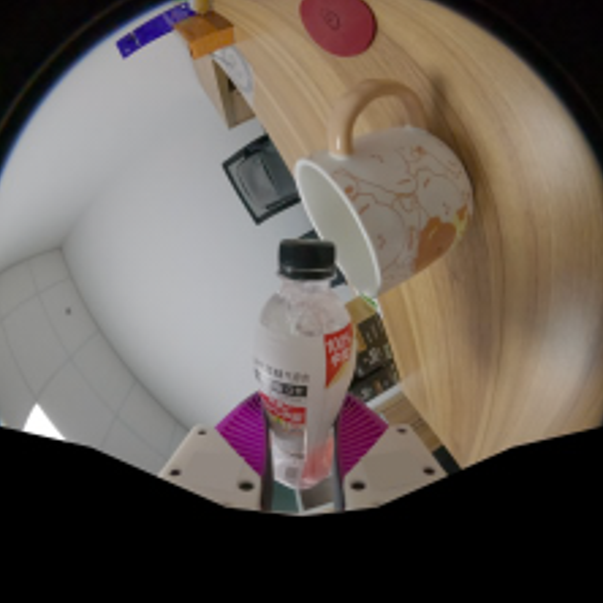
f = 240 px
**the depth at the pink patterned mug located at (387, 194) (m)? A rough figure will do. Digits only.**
0.09

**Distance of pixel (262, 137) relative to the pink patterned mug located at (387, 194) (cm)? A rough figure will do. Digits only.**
119

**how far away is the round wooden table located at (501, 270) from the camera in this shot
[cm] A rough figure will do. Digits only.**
12

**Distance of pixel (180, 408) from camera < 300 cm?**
Yes

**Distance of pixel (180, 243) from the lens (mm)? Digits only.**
1500

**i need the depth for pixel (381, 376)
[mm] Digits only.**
577

